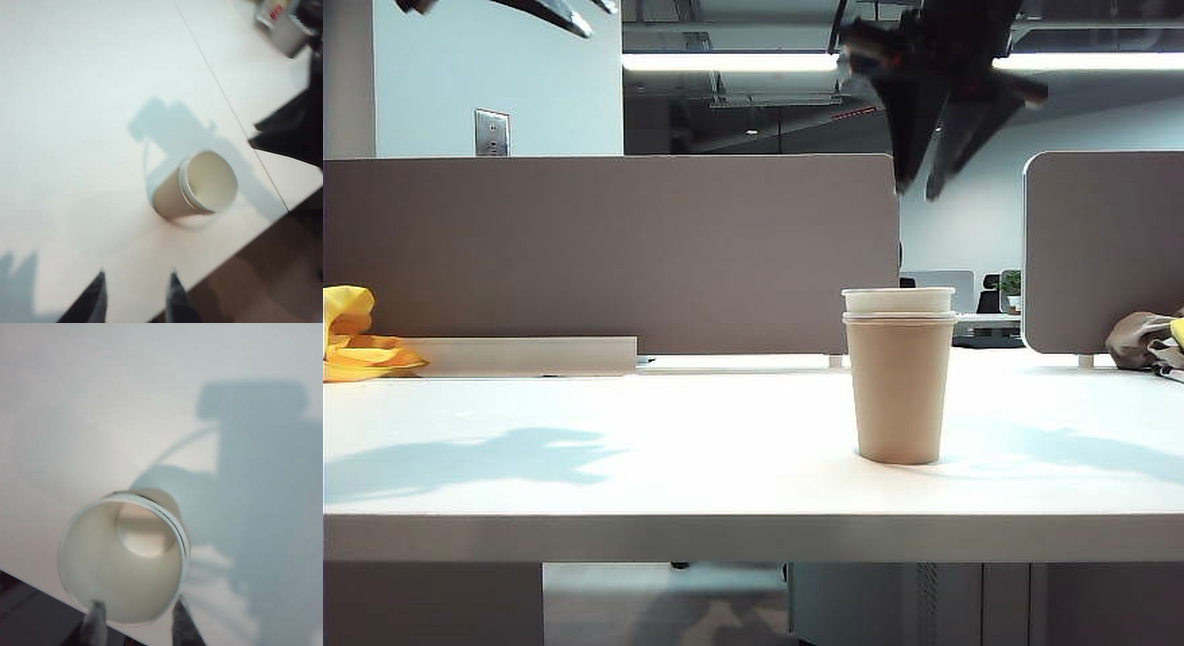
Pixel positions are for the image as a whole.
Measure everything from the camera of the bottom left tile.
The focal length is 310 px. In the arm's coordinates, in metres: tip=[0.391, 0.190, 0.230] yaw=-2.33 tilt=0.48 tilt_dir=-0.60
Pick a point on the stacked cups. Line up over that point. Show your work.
Stacked cups: pixel (123, 565)
Spot straight below the gripper: (179, 509)
Gap right in the picture: about -0.042 m
Gap up in the picture: about -0.040 m
Picture right, in the arm's axes = (cos(yaw), sin(yaw)) = (cos(-2.33), sin(-2.33)) = (-0.688, -0.725)
Picture up, in the arm's axes = (-sin(yaw), cos(yaw)) = (0.725, -0.688)
Move = gap right * picture right + gap up * picture up = -0.042 * (-0.688, -0.725) + (-0.040) * (0.725, -0.688) = (0.000, 0.058) m
New position = tip + move = (0.391, 0.190) + (0.000, 0.058) = (0.391, 0.248) m
Length of the move = sqrt(0.000^2 + 0.058^2) = 0.058 m
Lined up before moving (within 0.02 m)? 0.058 >= 0.02, so no
